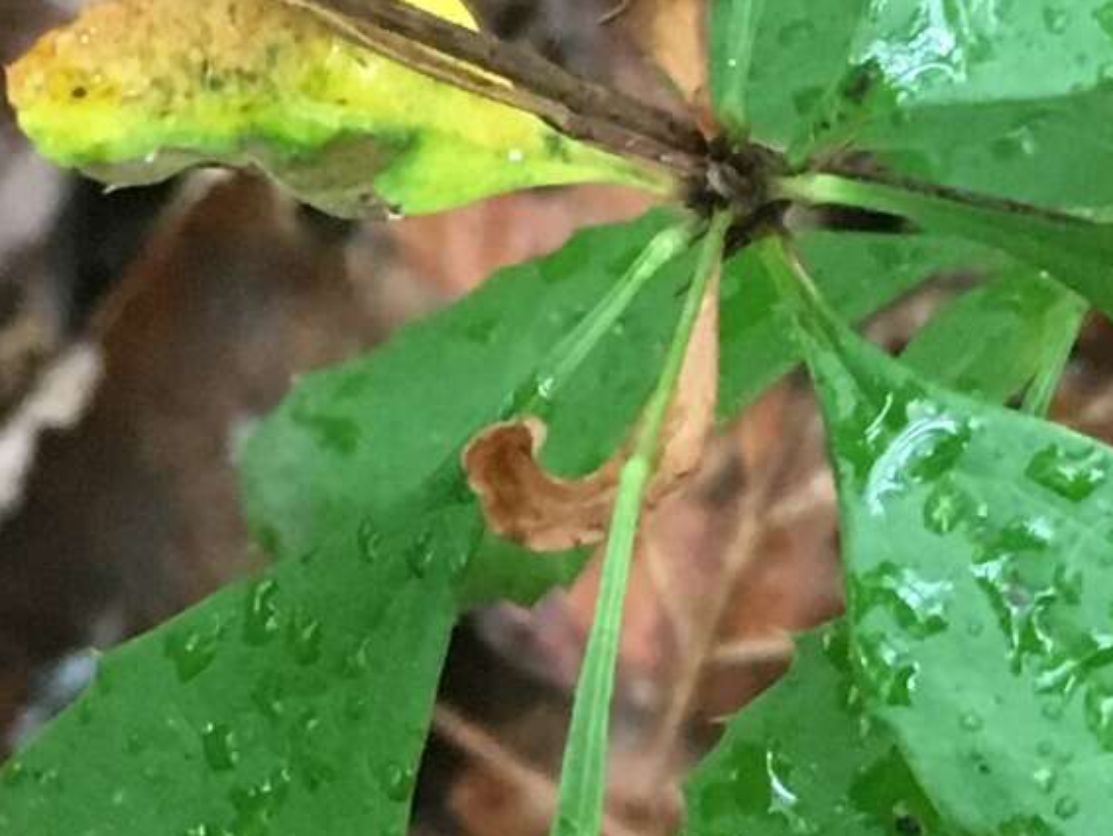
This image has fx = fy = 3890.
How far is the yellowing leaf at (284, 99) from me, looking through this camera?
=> I'd say 12.7cm.
